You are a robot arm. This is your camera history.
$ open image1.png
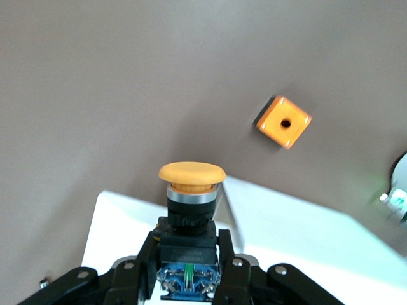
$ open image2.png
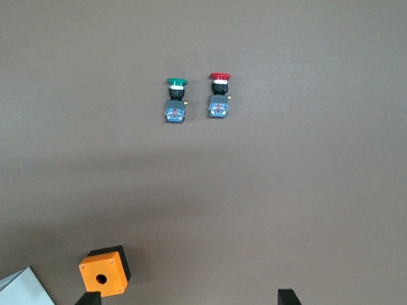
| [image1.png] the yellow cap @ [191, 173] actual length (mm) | 37 |
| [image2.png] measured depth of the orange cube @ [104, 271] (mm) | 587 |
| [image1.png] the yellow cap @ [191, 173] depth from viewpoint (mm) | 140 |
